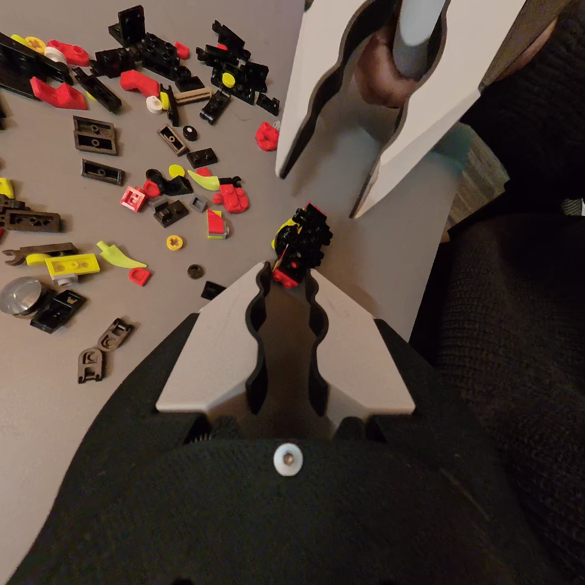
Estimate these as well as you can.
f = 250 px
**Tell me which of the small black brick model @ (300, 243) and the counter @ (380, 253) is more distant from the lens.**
the counter

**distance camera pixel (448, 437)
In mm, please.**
58 millimeters

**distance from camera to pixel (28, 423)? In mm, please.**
95 millimeters

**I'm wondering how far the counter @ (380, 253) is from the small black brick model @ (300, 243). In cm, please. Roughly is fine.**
9 centimeters

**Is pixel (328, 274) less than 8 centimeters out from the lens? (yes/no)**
no

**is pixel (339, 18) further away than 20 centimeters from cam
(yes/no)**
no

